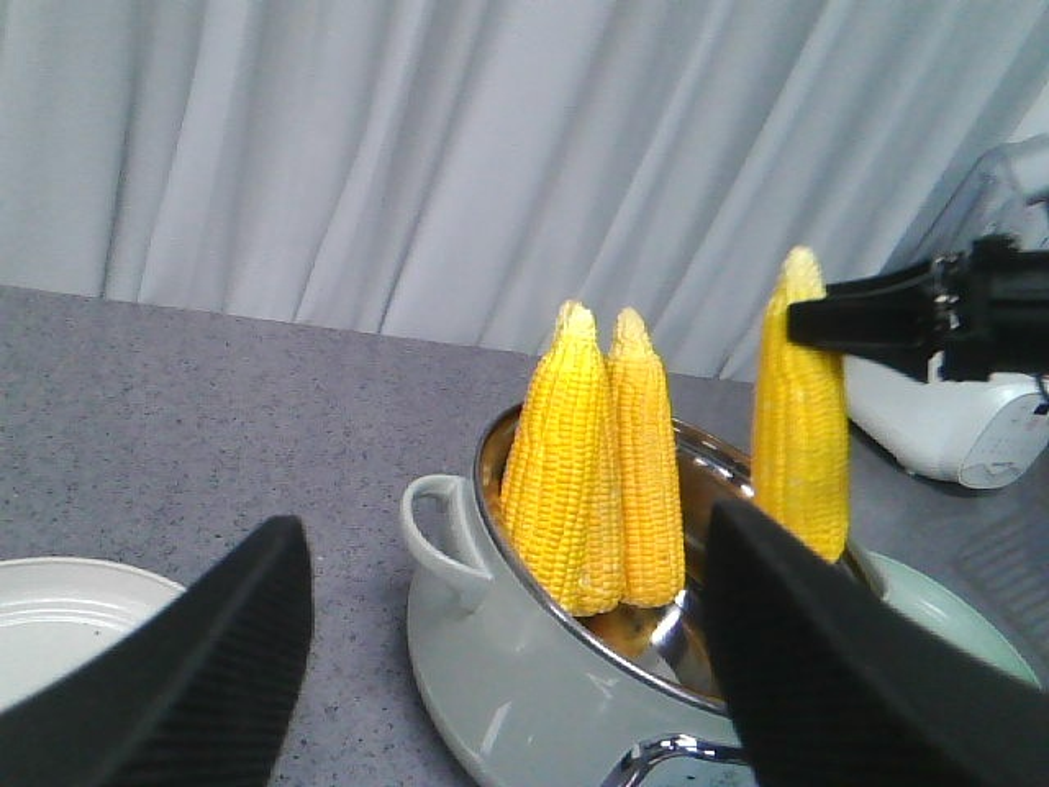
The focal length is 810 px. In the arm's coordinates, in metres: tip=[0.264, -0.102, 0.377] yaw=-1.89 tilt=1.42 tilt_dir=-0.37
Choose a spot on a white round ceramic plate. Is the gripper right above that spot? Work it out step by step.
White round ceramic plate: pixel (68, 607)
Where the gripper would land: below the picture
Error right in the picture: about -0.121 m
Error up in the picture: about 0.198 m
Picture right, in the arm's axes = (cos(yaw), sin(yaw)) = (cos(-1.89), sin(-1.89)) = (-0.314, -0.949)
Picture up, in the arm's axes = (-sin(yaw), cos(yaw)) = (0.949, -0.314)
Move = error right * picture right + error up * picture up = -0.121 * (-0.314, -0.949) + 0.198 * (0.949, -0.314) = (0.226, 0.053) m
Goal = tip + move = (0.264, -0.102) + (0.226, 0.053) = (0.490, -0.049) m
Length of the move = sqrt(0.226^2 + 0.053^2) = 0.232 m
Lined up (within 0.02 m)? 0.232 >= 0.02, so no
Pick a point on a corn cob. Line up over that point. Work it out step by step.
Corn cob: pixel (554, 471)
Where the gripper would land: below the picture
Error right in the picture: about 0.089 m
Error up in the picture: about 0.245 m
Picture right, in the arm's axes = (cos(yaw), sin(yaw)) = (cos(-1.89), sin(-1.89)) = (-0.314, -0.949)
Picture up, in the arm's axes = (-sin(yaw), cos(yaw)) = (0.949, -0.314)
Move = error right * picture right + error up * picture up = 0.089 * (-0.314, -0.949) + 0.245 * (0.949, -0.314) = (0.205, -0.161) m
Goal = tip + move = (0.264, -0.102) + (0.205, -0.161) = (0.469, -0.263) m
Length of the move = sqrt(0.205^2 + (-0.161)^2) = 0.261 m
Lined up to begin with (within 0.02 m)? 0.261 >= 0.02, so no
